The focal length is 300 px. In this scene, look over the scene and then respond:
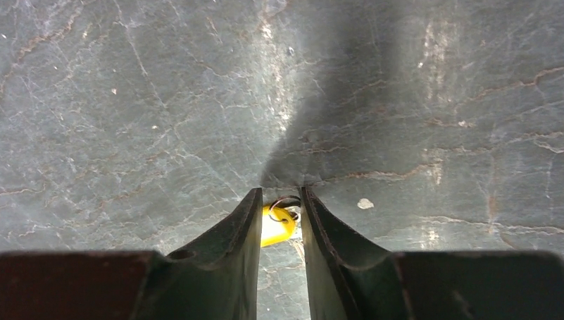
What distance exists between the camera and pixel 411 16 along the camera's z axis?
0.105 metres

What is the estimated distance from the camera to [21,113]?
0.178m

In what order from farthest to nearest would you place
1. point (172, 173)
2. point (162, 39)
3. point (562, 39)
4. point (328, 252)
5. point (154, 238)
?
point (154, 238), point (172, 173), point (162, 39), point (562, 39), point (328, 252)

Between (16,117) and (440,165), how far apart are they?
0.762 feet

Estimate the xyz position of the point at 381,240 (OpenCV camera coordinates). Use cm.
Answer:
(5.0, 4.1, 15.3)

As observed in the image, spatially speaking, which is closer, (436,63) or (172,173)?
(436,63)

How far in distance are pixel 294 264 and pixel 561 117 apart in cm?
14.0

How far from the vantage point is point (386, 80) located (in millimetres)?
117

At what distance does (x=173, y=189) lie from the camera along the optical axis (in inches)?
6.86

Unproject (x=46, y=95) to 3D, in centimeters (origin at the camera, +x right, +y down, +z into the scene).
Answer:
(-12.9, -3.5, 16.6)

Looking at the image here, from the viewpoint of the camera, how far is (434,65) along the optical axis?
4.35 inches

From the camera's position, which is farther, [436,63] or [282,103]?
[282,103]

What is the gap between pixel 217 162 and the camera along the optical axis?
15.7 centimetres

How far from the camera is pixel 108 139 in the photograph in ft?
0.555

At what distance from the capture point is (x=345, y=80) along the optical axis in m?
0.121

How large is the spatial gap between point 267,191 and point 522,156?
11.1 centimetres

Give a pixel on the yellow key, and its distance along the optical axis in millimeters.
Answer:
(273,227), 163 millimeters

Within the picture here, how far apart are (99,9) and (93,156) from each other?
0.084m
